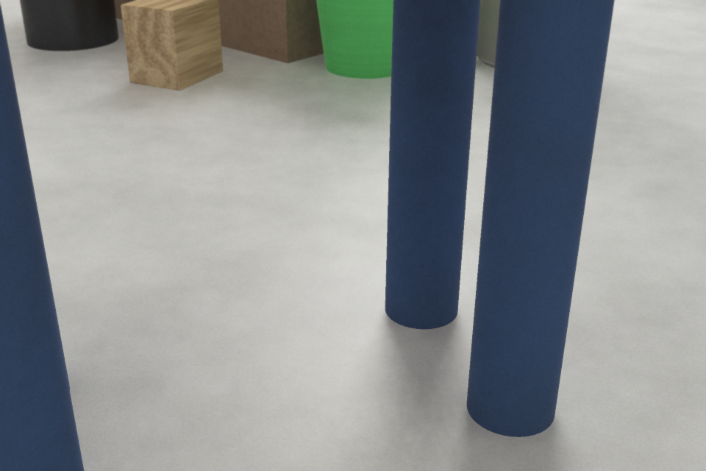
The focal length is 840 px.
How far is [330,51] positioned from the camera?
0.600m

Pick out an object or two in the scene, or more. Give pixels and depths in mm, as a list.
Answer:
- block (172, 42): 555 mm

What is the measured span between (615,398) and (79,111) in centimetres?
38.7

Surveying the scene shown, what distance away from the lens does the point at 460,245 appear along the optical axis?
302 mm

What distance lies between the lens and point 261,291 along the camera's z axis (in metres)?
0.334

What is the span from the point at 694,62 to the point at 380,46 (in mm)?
248

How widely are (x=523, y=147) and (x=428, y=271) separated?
9.2 cm

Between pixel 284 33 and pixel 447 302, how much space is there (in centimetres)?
37.1

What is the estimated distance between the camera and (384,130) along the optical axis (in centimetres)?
50.2

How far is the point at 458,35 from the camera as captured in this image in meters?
0.263

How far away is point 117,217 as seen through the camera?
39.3cm

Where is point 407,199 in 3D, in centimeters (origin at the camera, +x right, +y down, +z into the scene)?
(1.9, -1.2, 28.9)

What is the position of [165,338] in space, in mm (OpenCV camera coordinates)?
(-68, 37, 304)

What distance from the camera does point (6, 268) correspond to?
174mm

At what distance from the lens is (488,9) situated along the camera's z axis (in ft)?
1.997

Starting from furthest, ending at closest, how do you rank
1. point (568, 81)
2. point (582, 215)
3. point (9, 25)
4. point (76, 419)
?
point (9, 25)
point (76, 419)
point (582, 215)
point (568, 81)

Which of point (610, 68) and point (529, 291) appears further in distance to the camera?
point (610, 68)

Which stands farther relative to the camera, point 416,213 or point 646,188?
point 646,188
